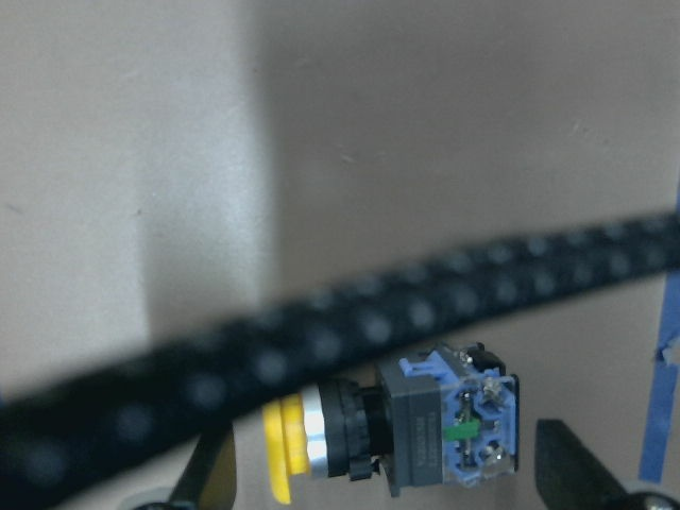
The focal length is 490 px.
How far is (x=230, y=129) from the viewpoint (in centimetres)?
15.3

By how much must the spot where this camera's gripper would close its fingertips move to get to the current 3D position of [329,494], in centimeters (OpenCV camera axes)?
(-1.7, 3.1, 2.4)

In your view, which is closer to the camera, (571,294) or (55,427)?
(55,427)

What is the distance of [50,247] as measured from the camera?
0.156m

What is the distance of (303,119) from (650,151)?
0.116 metres

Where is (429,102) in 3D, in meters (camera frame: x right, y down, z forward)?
(0.027, -0.049, 0.156)

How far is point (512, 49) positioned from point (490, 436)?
0.383 ft

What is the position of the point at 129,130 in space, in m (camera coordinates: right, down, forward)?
(-0.065, -0.039, 0.150)

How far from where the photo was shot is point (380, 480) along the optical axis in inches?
7.27

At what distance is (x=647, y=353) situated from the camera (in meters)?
0.182

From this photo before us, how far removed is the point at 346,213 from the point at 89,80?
0.087 meters

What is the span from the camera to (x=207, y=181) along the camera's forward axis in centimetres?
15.5

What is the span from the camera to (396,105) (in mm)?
155

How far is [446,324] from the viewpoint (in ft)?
0.563

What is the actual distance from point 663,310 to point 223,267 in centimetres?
15.7

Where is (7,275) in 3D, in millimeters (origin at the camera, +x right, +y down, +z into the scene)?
(-107, 6, 157)

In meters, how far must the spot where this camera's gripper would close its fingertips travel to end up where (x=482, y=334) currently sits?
0.050

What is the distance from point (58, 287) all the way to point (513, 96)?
158 millimetres

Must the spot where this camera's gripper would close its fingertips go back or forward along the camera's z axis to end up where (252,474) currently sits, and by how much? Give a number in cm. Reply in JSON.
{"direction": "forward", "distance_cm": 1.9}

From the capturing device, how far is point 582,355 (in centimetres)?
18.0

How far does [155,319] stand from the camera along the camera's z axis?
0.164 metres

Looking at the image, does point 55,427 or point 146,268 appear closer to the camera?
point 55,427

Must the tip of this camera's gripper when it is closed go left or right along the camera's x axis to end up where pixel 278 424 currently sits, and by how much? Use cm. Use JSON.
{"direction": "left", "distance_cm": 3.0}

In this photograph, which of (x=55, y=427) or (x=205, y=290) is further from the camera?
(x=205, y=290)
